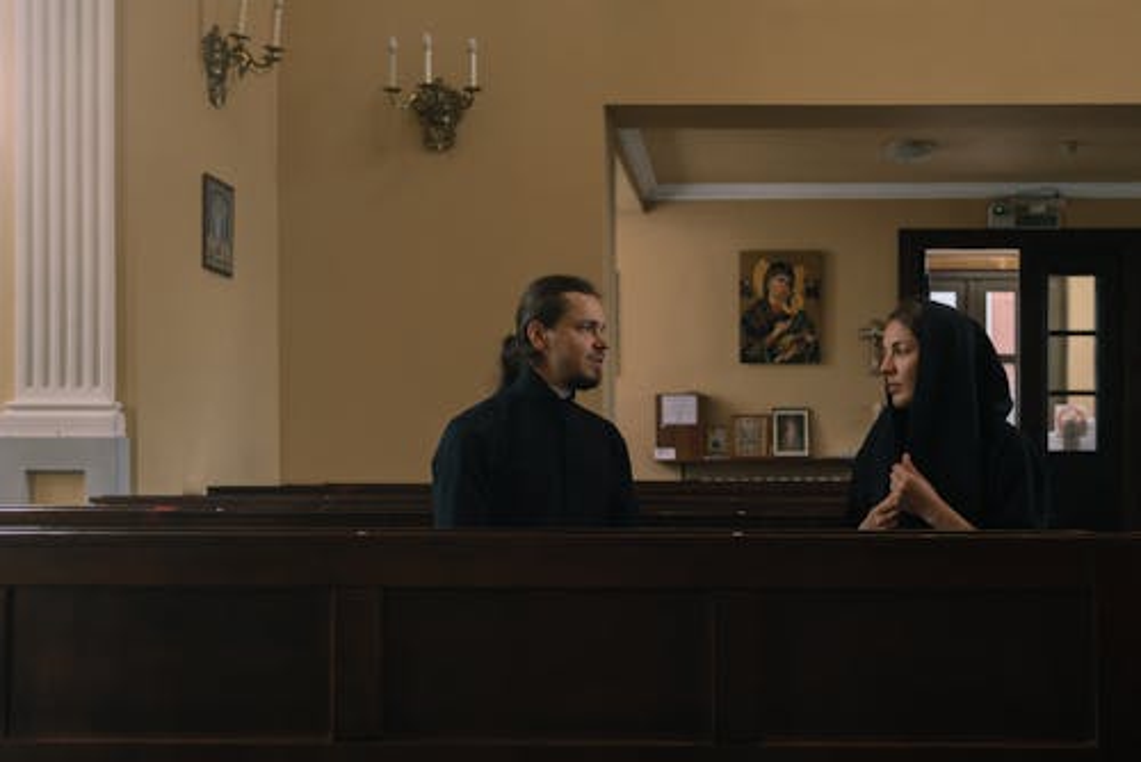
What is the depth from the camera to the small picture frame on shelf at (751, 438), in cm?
1168.8
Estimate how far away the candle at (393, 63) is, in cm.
662.5
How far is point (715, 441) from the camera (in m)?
11.695
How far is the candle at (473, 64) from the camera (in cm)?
662.1
